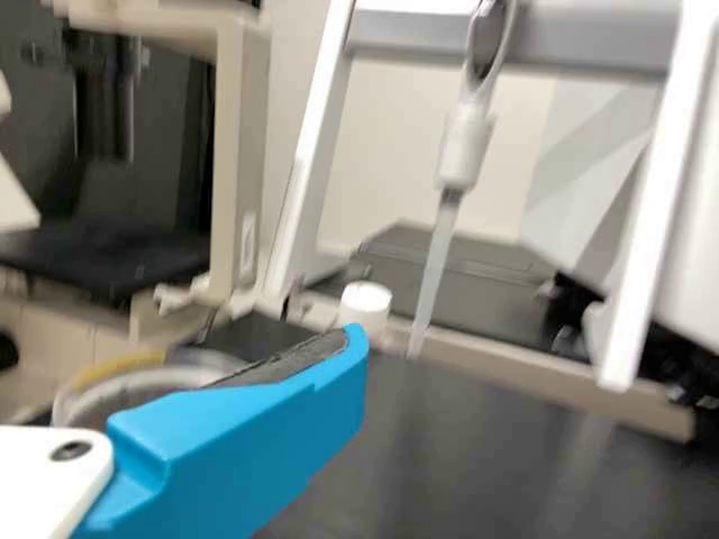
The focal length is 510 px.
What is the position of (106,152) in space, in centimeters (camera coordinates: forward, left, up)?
(45.3, 22.5, 10.4)

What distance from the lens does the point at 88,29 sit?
1.380 feet

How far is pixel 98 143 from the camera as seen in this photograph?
449 mm

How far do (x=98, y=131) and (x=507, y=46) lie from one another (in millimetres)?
347

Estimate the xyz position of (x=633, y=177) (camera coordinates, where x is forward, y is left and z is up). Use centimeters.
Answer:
(42.7, -22.9, 7.6)

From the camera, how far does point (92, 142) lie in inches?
17.64

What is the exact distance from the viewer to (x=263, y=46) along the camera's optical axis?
1.333 feet

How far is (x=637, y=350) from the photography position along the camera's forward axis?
1.160 feet

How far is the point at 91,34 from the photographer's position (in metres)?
0.422

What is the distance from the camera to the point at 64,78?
92.9cm

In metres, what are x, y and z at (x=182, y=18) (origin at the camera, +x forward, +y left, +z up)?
(0.387, 0.134, 0.190)

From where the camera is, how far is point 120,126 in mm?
451

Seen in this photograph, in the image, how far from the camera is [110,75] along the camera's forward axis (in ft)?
1.408
